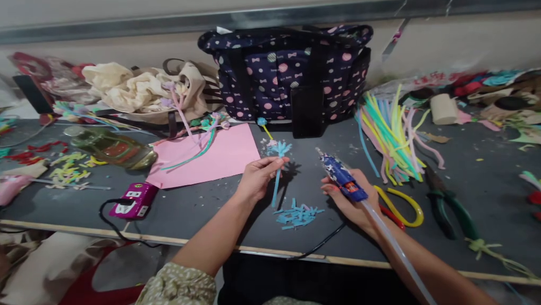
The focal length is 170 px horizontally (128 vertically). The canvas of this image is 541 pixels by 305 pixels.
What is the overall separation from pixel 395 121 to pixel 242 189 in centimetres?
43.5

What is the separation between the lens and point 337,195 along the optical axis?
10.23 inches

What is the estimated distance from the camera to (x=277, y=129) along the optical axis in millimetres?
498

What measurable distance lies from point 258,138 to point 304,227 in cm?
31.5

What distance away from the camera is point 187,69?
46.3cm

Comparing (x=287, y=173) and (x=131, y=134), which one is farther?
(x=131, y=134)

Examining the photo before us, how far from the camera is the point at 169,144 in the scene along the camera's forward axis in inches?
20.32

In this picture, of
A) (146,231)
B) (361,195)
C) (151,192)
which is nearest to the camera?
(361,195)

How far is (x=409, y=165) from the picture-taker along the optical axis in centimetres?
34.2

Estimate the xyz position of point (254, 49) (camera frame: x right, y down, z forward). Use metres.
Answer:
(-0.031, -0.267, 0.340)

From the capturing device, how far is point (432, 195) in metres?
0.336

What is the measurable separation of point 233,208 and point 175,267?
0.485 ft

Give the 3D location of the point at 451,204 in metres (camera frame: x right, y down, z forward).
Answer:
(0.356, 0.135, 0.315)

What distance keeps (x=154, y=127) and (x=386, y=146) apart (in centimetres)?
69.0

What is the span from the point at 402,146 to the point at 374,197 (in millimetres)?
220

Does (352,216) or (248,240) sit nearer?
(352,216)

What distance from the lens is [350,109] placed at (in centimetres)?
49.1

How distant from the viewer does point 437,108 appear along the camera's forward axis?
45.7cm

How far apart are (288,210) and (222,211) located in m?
0.135

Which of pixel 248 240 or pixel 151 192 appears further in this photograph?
pixel 151 192

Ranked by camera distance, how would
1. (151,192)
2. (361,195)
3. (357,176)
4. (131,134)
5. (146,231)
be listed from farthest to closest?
(131,134), (151,192), (146,231), (357,176), (361,195)

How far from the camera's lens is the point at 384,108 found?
47.7 cm

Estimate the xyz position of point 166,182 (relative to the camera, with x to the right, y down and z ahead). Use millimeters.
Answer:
(-259, 102, 423)
